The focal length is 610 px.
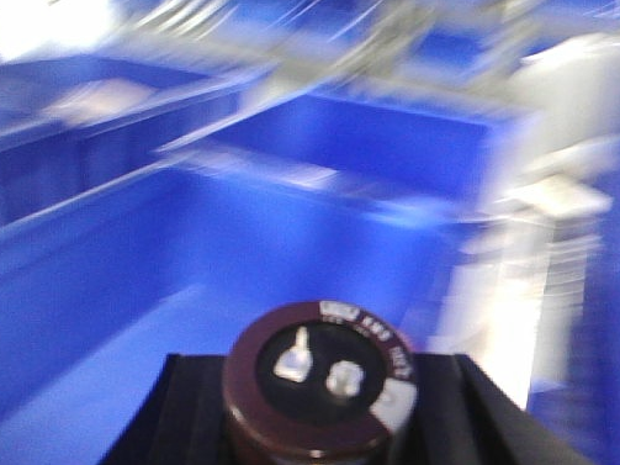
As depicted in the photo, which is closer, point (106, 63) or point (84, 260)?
point (84, 260)

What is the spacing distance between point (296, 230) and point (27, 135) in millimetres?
273

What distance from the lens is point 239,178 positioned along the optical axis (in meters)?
0.598

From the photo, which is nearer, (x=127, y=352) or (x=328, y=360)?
(x=328, y=360)

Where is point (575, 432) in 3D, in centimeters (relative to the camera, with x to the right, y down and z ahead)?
(20.7, 15.6, 47.8)

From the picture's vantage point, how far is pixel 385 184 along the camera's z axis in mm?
982

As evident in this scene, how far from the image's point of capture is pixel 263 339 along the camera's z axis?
9.4 centimetres

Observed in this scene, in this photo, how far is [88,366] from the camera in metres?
0.539

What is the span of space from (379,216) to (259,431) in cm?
49.0

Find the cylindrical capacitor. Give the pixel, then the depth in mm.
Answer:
[321, 389], 88 mm

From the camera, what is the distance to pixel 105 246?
493 millimetres

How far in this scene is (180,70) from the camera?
103.9 centimetres

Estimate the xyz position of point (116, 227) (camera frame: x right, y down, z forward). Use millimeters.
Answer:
(-160, -4, 510)

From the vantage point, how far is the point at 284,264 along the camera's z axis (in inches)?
24.28

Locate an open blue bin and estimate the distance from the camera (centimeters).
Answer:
(59, 327), 48.8 centimeters

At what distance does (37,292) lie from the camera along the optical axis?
1.464 feet

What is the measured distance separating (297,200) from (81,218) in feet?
0.638

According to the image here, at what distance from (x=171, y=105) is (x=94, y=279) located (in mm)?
367
